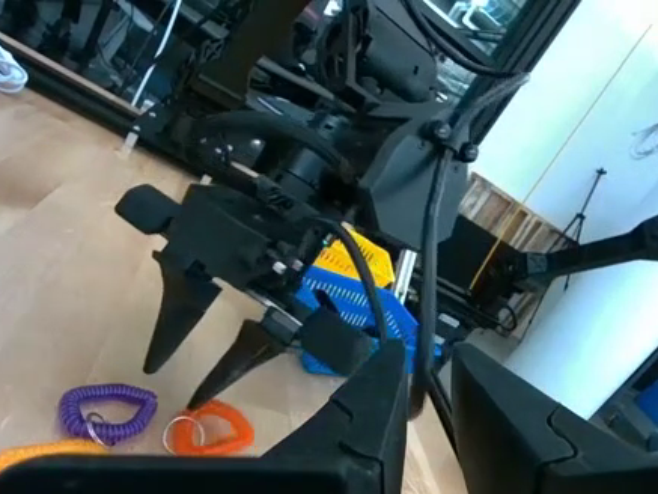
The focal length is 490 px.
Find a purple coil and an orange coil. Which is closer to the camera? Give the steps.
Purple coil: at (112, 434), depth ≈ 26.8 cm
Orange coil: at (229, 445), depth ≈ 31.0 cm
Compare the depths: 26.8 < 31.0
Answer: purple coil
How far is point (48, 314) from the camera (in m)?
0.318
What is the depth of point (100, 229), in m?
0.444
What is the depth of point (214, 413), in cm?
32.8
